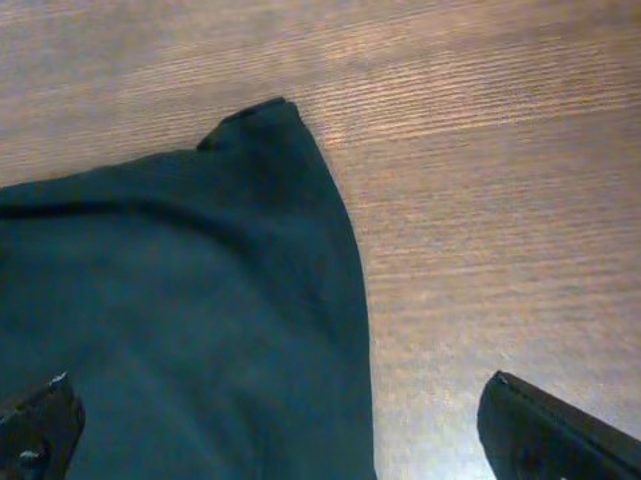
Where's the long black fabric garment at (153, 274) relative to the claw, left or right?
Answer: My answer: left.
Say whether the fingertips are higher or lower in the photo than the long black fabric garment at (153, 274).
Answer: In the photo, the fingertips appear lower than the long black fabric garment at (153, 274).
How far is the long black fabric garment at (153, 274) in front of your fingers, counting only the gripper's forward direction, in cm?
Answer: 14.0 centimetres.
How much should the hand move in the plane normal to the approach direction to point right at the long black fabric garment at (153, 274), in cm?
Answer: It's 7.1 centimetres to the left and 4.9 centimetres down.
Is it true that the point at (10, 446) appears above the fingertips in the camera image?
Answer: No.
